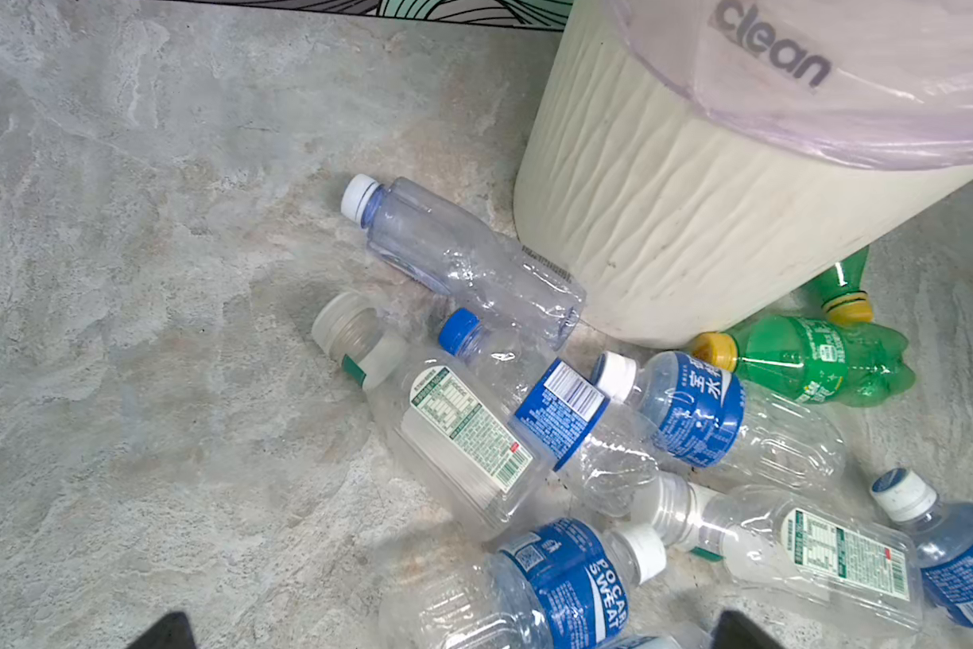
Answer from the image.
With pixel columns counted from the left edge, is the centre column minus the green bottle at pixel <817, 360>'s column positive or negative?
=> Negative
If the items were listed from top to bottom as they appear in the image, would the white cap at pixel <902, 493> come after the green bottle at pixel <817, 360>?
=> Yes
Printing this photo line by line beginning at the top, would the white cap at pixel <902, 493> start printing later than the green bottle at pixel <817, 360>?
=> Yes
